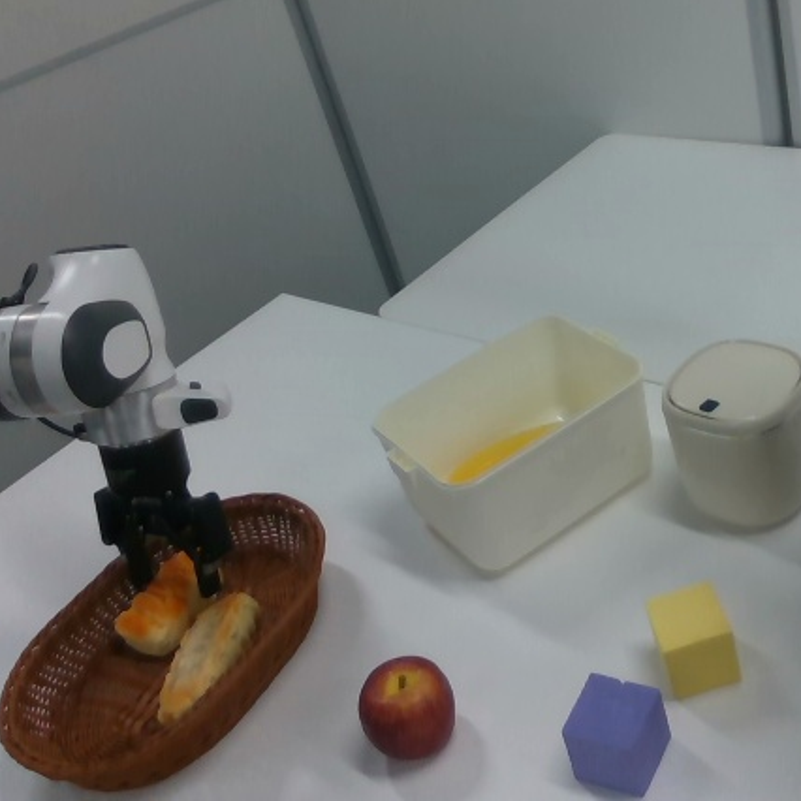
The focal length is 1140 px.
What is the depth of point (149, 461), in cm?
106.6
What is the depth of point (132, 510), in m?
1.105
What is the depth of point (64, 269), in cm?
99.9
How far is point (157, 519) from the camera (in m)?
1.091
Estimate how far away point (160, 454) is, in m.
1.071
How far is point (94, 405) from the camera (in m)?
0.958
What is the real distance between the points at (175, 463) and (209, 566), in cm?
10.6
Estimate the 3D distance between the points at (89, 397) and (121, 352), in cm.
4.7
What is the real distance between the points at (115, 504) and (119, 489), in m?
0.073
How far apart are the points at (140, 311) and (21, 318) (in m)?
0.107
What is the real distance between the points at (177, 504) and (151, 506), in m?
0.034
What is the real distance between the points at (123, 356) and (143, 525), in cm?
22.3
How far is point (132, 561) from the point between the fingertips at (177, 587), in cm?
5.3
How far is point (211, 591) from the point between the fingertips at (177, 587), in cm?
5.5
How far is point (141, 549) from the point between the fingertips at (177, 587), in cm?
5.5
